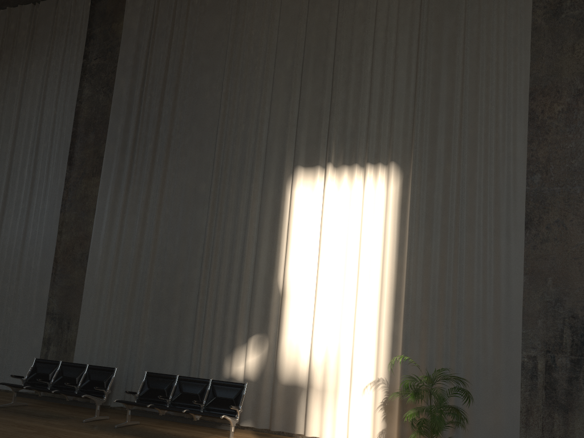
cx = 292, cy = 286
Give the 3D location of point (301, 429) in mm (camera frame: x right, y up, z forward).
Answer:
(156, -2234, 7834)

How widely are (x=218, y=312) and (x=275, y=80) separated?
4210 millimetres

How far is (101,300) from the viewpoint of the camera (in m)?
9.57

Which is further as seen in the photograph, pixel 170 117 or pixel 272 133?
pixel 170 117

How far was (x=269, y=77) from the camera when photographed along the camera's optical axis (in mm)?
8988

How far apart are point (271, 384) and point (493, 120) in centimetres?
530

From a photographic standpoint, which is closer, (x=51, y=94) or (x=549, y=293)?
(x=549, y=293)

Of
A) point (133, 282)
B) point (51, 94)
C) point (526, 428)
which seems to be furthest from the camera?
point (51, 94)

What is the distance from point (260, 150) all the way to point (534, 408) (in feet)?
19.5

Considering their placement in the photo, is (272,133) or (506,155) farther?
(272,133)

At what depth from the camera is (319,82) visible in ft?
28.1

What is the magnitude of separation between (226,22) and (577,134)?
21.0 feet

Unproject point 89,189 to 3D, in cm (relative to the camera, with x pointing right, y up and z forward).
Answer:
(-415, 200, 1025)

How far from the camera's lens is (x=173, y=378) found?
7875mm

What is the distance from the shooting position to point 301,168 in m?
8.43

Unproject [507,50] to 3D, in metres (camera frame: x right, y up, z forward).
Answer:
(3.23, 3.54, 7.50)

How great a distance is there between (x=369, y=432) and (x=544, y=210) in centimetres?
410

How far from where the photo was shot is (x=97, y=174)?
10.2 metres

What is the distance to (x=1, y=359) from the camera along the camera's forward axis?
10.2 m

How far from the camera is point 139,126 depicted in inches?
385

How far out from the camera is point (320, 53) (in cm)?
864

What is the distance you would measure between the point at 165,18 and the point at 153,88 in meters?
1.47

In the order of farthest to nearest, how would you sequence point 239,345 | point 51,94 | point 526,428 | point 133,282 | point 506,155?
1. point 51,94
2. point 133,282
3. point 239,345
4. point 506,155
5. point 526,428
